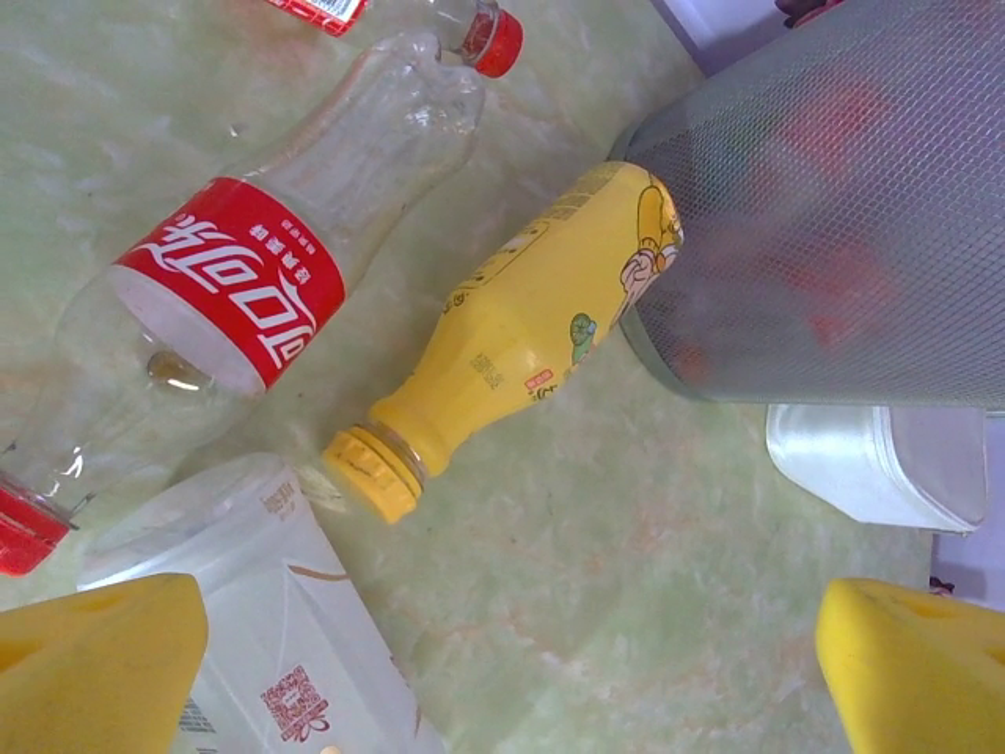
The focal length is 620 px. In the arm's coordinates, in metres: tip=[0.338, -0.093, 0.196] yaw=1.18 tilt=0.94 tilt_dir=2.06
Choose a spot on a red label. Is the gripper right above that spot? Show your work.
Red label: at (231, 252)
Going straight down, the gripper lands at: (258, 522)
Error right in the picture ≈ -0.013 m
Error up in the picture ≈ 0.082 m
Picture right, in the arm's axes = (cos(yaw), sin(yaw)) = (cos(1.18), sin(1.18)) = (0.381, 0.925)
Picture up, in the arm's axes = (-sin(yaw), cos(yaw)) = (-0.925, 0.381)
Move = error right × picture right + error up × picture up = -0.013 × (0.381, 0.925) + 0.082 × (-0.925, 0.381) = (-0.081, 0.019) m
New position = tip + move = (0.338, -0.093) + (-0.081, 0.019) = (0.257, -0.074) m
Distance to move = √((-0.081)² + 0.019²) = 0.083 m
Lined up (within 0.02 m)? 0.083 ≥ 0.02, so no
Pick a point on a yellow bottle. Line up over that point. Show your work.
Yellow bottle: at (522, 322)
Going straight down, the gripper lands at: (258, 522)
Error right in the picture ≈ 0.105 m
Error up in the picture ≈ 0.079 m
Picture right, in the arm's axes = (cos(yaw), sin(yaw)) = (cos(1.18), sin(1.18)) = (0.381, 0.925)
Picture up, in the arm's axes = (-sin(yaw), cos(yaw)) = (-0.925, 0.381)
Move = error right × picture right + error up × picture up = 0.105 × (0.381, 0.925) + 0.079 × (-0.925, 0.381) = (-0.033, 0.127) m
New position = tip + move = (0.338, -0.093) + (-0.033, 0.127) = (0.305, 0.034) m
Distance to move = √((-0.033)² + 0.127²) = 0.131 m
Lined up to begin with (within 0.02 m)? 0.131 ≥ 0.02, so no
